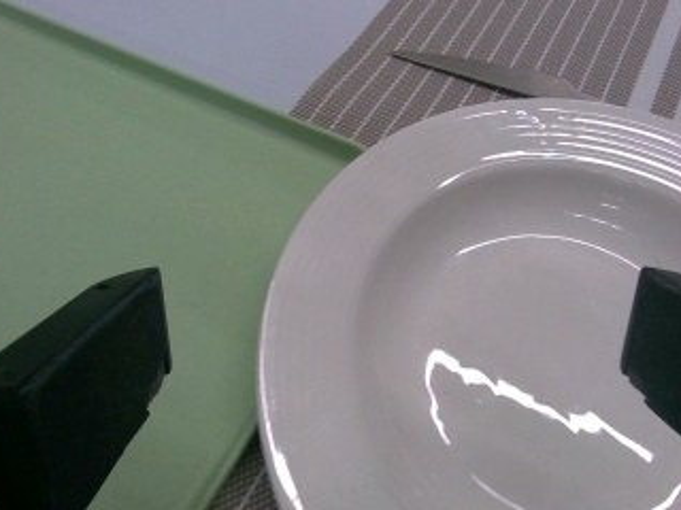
Q: Not the pixel distance, the real one: how far is point 73,423 from point 205,449? No need to be exact.
A: 5 inches
Q: Distance, point 26,351 to point 594,183? No need to be exact.
A: 8 inches
Q: I'd like the distance from the camera to point 205,449. No need to be exact.
A: 7 inches
Q: How far back from the lens is point 594,183? No need to be exact.
A: 7 inches
